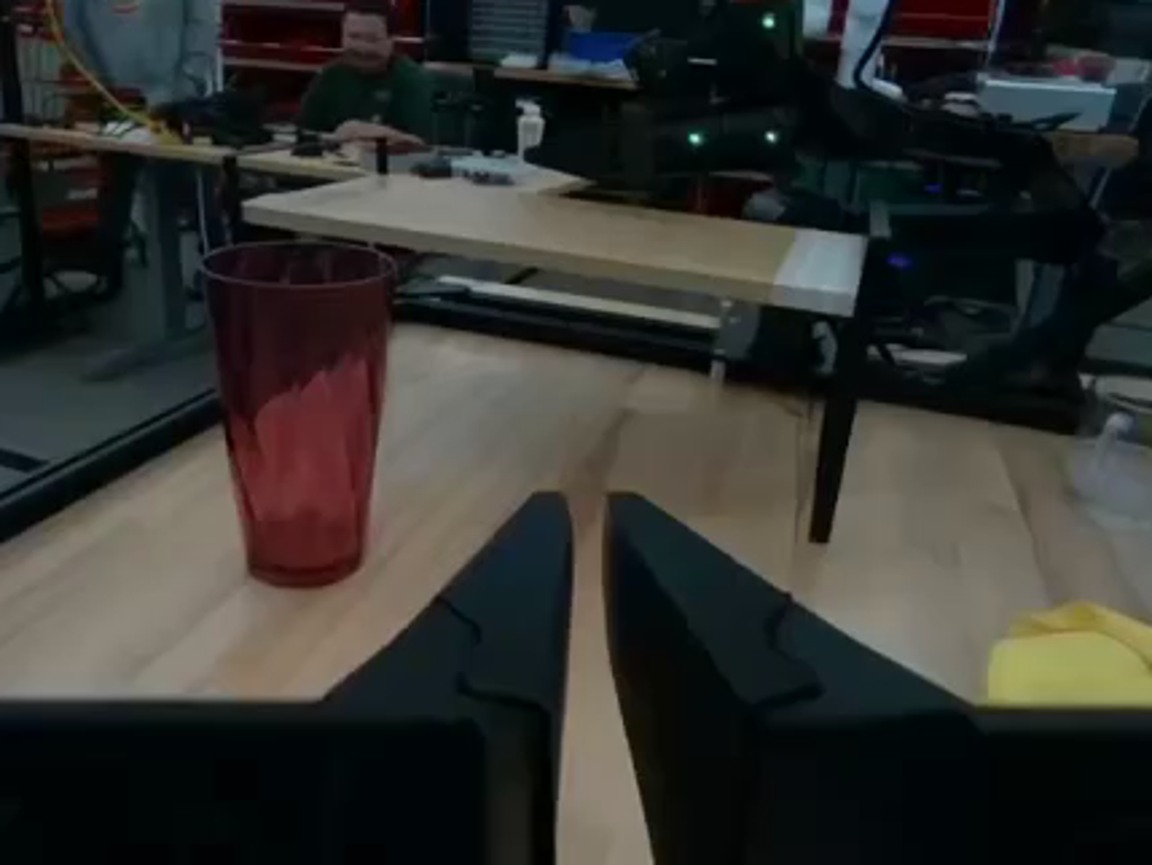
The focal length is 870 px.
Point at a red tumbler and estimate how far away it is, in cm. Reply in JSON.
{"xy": [296, 296], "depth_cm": 37.8}
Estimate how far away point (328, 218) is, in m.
0.569
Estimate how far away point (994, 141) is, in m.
0.725
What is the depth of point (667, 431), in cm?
65.3
